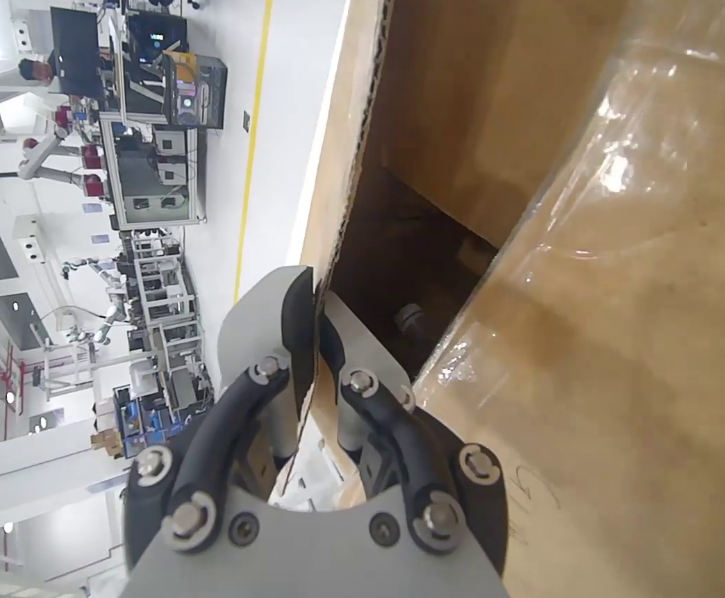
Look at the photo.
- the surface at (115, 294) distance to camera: 4.42 m
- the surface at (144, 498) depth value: 0.06 m
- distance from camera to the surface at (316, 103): 1.52 m
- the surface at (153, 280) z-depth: 4.82 m
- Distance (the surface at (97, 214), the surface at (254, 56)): 4.44 m
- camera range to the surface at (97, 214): 4.64 m
